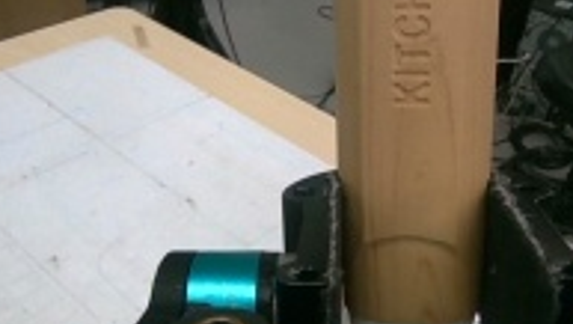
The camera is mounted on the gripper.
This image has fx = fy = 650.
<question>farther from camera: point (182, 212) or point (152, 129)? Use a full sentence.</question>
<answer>For point (182, 212) versus point (152, 129), the deeper object is point (152, 129).</answer>
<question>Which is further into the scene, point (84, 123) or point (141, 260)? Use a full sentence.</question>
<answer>Between point (84, 123) and point (141, 260), the greater distance from the camera belongs to point (84, 123).</answer>
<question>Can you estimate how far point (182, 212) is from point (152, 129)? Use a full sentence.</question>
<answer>In the real scene, point (152, 129) and point (182, 212) are separated by 0.131m, point to point.</answer>
